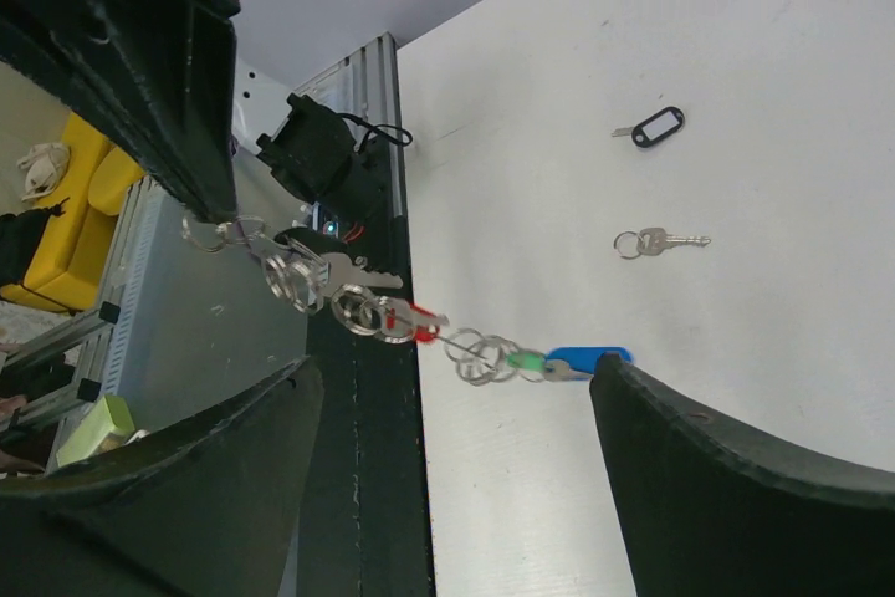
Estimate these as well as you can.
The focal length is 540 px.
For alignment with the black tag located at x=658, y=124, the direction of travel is right.
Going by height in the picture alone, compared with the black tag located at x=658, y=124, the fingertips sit lower.
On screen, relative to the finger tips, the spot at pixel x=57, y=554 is lower.
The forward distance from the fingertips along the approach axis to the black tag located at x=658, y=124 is 32.9 centimeters.
